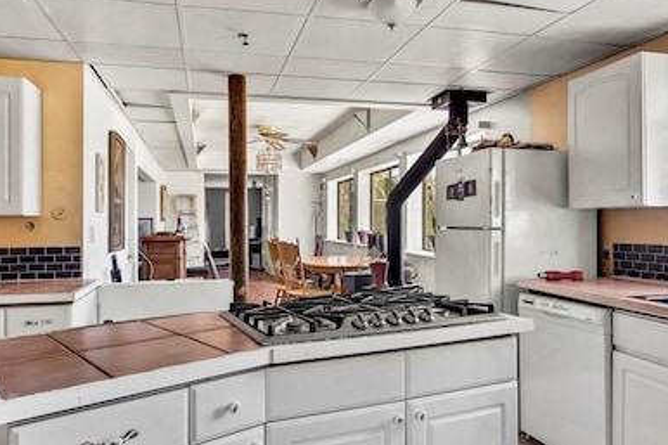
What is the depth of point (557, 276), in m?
3.12
